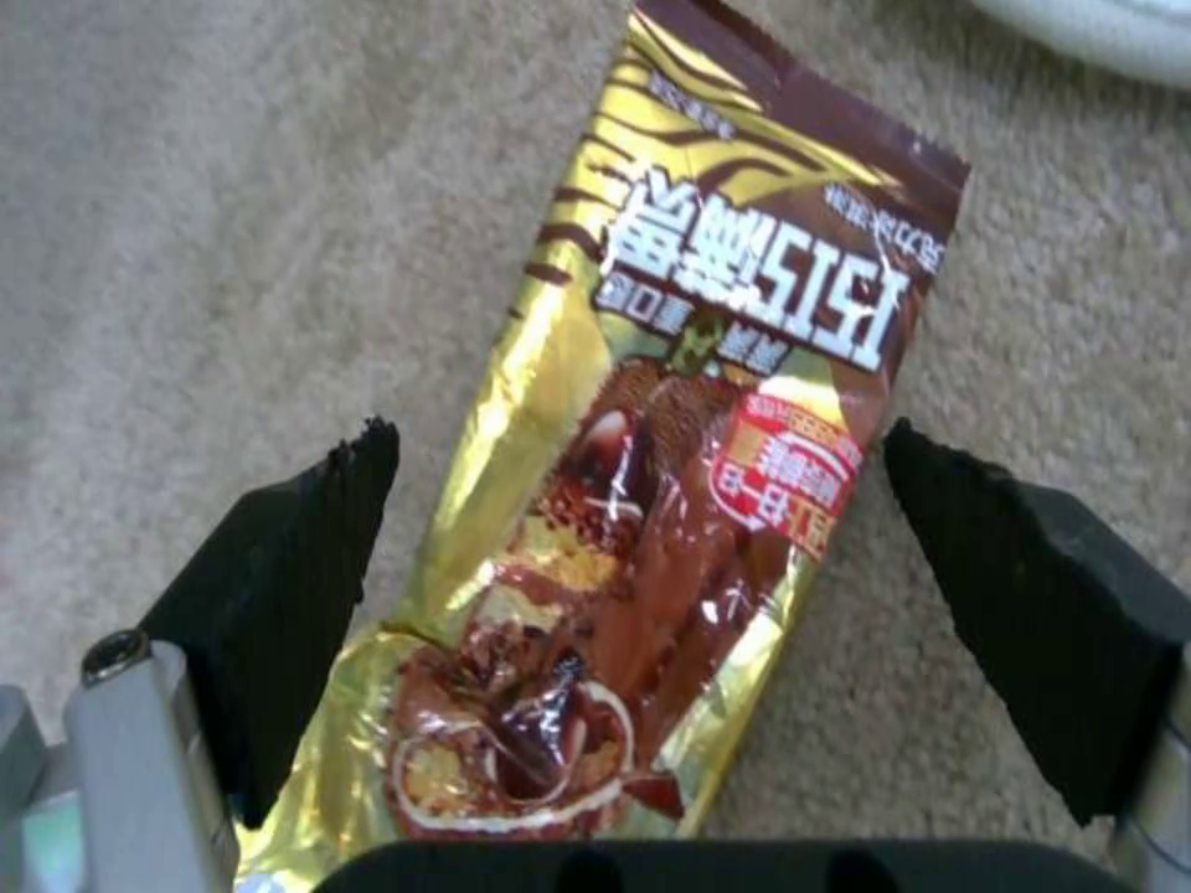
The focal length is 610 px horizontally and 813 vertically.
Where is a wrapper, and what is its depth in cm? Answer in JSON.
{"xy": [738, 256], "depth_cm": 11.9}
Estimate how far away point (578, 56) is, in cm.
16.0
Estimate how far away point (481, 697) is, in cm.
11.1
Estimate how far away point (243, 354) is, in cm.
16.5
